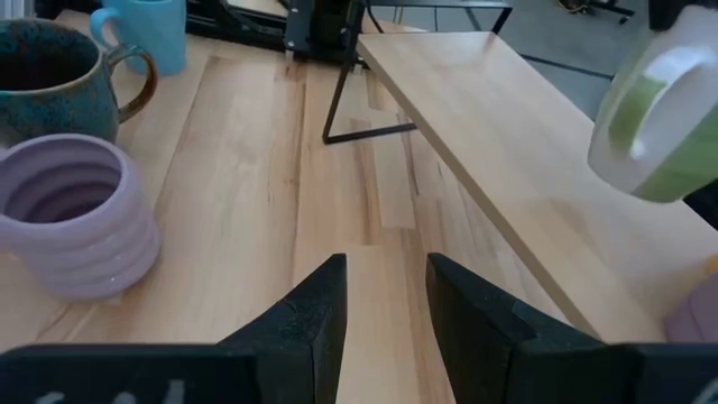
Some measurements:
(1) The green mug at column 657, row 118 left of the gripper? True or false?
Solution: False
(2) how far in front of the tool tip is the green mug at column 657, row 118, along the approach
Reply in plain English.
Solution: The along-axis distance from the fingertips to the green mug at column 657, row 118 works out to 0.112 m.
